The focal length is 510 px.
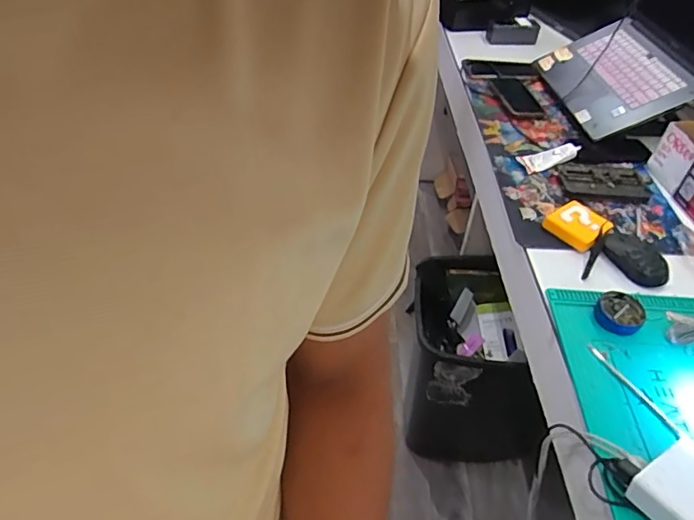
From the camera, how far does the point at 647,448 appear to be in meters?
0.55

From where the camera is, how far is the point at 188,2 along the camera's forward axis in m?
0.15

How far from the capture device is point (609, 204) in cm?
83.0

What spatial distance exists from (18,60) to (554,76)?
44.61 inches

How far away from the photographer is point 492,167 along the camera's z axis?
915 mm

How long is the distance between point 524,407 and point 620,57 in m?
0.85

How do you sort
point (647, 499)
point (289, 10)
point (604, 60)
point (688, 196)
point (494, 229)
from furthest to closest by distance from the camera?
point (604, 60) → point (494, 229) → point (688, 196) → point (647, 499) → point (289, 10)

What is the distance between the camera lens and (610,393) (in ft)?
1.96

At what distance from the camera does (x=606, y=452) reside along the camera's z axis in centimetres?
53.2

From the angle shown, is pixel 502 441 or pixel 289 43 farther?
pixel 502 441

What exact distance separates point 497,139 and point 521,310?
351 millimetres

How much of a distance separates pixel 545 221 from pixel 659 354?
256 millimetres

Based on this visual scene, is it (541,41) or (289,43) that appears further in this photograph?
(541,41)

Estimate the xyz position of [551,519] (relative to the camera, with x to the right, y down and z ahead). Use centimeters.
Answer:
(47.2, 59.8, 114.6)

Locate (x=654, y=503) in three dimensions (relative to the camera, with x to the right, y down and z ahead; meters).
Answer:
(0.292, 0.231, 0.471)

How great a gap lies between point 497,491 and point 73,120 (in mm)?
1413

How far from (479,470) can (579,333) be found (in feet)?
2.67

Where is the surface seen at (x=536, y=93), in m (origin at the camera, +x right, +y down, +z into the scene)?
(0.402, -0.352, 1.080)

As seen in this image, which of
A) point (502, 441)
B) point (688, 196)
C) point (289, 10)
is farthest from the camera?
point (502, 441)

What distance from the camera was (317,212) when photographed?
193mm

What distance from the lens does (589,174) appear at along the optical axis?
2.873 ft

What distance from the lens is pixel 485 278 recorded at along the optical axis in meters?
1.21

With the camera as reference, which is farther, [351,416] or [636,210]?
[636,210]
